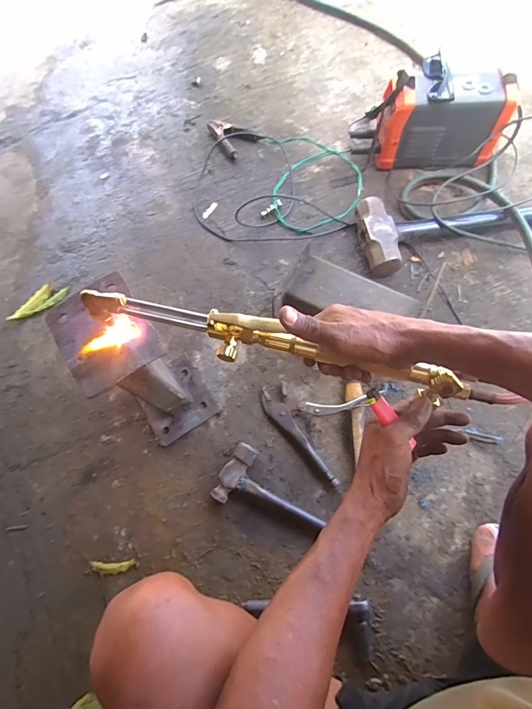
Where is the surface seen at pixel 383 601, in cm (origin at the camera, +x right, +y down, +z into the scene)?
(17.7, 37.3, 59.2)

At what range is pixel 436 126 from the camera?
0.801 m

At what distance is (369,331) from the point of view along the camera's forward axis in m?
0.371

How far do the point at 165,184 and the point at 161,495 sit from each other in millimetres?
712

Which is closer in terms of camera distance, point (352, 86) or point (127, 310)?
point (127, 310)

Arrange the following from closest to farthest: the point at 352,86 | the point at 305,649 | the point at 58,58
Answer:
the point at 305,649
the point at 352,86
the point at 58,58

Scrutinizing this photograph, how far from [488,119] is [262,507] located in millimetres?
850

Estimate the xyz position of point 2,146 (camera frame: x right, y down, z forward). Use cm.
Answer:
(-69.9, -55.1, 103.8)

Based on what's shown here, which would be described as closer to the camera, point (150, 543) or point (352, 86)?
point (150, 543)

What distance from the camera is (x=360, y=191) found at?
849mm

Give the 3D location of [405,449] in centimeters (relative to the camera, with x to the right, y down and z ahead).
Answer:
(13.9, 9.4, 39.2)

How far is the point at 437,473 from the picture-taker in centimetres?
65.4

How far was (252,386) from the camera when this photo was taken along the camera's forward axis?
74.8 centimetres

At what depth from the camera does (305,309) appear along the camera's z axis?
711mm

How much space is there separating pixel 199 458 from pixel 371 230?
0.544 metres

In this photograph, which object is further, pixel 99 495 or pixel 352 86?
pixel 352 86

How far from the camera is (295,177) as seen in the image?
3.009 feet

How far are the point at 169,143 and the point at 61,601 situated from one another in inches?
39.43

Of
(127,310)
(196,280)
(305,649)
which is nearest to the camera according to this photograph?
(305,649)

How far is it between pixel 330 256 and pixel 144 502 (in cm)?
60.2

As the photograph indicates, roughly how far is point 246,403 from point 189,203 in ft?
1.659

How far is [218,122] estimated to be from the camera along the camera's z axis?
0.958 m

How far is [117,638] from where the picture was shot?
12.55 inches
